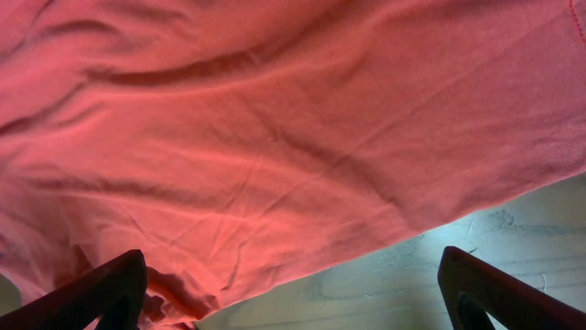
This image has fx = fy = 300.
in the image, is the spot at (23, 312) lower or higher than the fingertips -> lower
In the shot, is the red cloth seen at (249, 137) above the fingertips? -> yes
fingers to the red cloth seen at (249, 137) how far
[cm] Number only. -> 13.6
